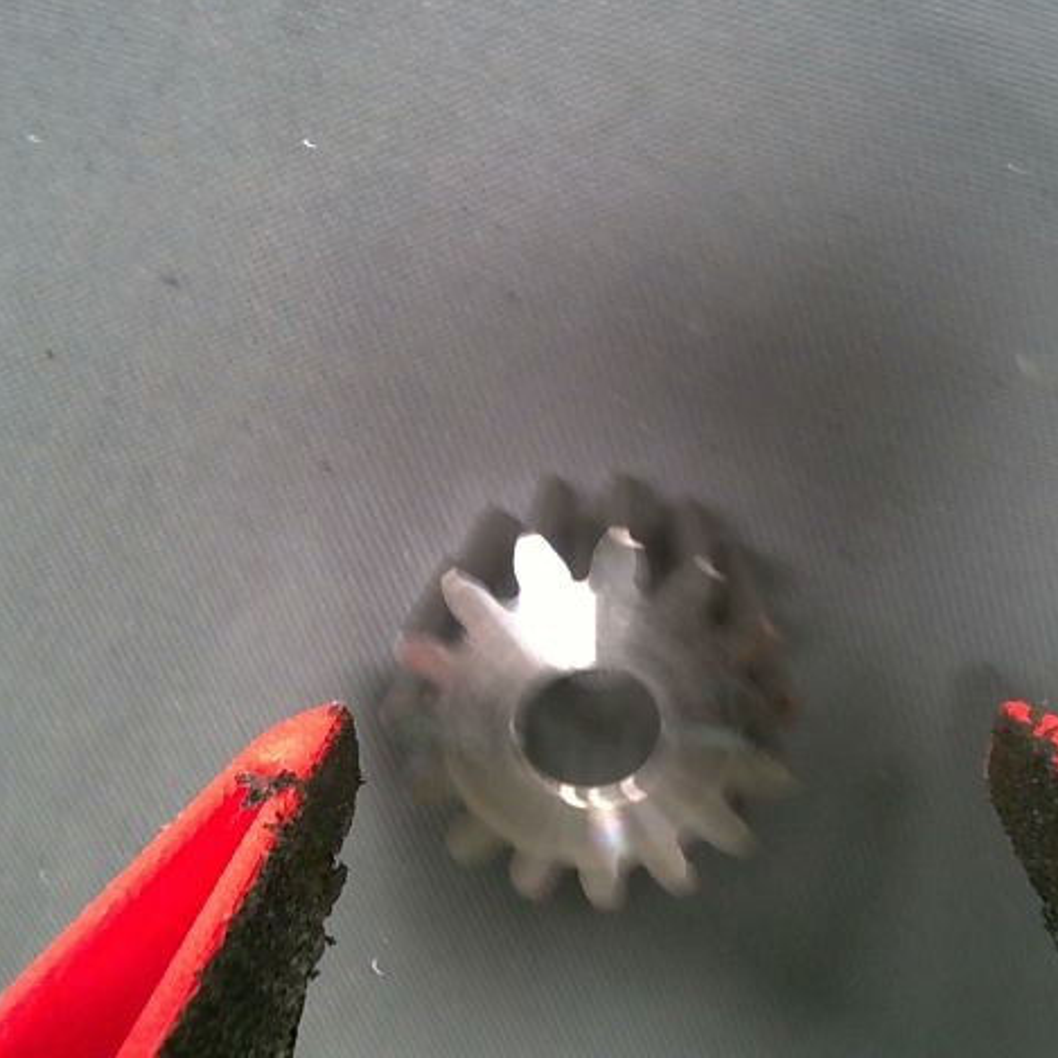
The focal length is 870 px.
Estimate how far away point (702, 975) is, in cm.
12.2
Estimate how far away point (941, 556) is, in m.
0.105
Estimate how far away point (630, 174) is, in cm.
9.4
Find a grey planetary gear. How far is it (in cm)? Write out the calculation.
Position in the image: (589, 698)
Endpoints: (423, 794), (758, 609)
Apparent span = √((758 - 423)² + (794 - 609)²) = 383 px
Actual span ≈ 4.5 cm
Depth = focal length · actual span / apparent span = 870 · 4.5 / 383 = 10.2 cm
